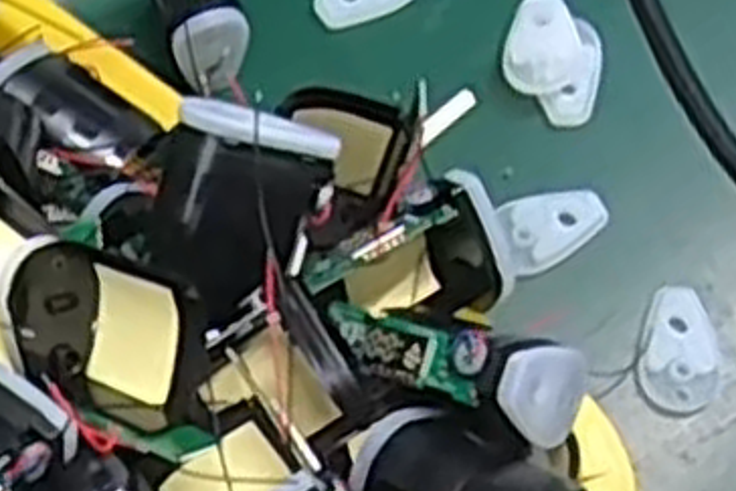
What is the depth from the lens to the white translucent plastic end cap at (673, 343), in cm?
37.5
